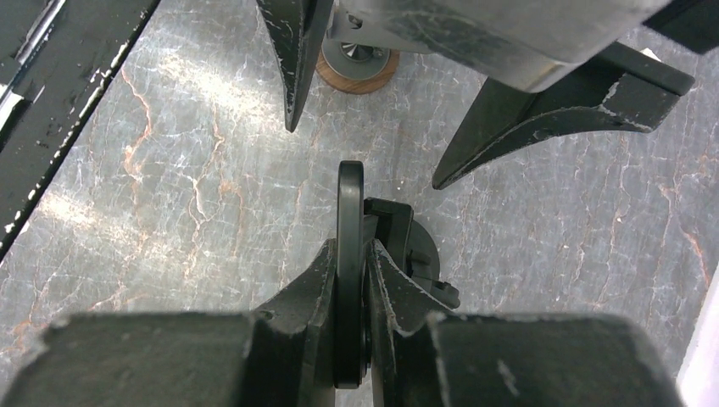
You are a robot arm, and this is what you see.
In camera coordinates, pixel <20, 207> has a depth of 32.1 centimetres.
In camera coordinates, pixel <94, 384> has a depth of 3.0 centimetres.
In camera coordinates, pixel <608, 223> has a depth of 42.8 centimetres.
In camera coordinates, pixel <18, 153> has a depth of 32.2 centimetres.
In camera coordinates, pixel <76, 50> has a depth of 33.3 centimetres.
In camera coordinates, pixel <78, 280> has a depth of 32.7 centimetres.
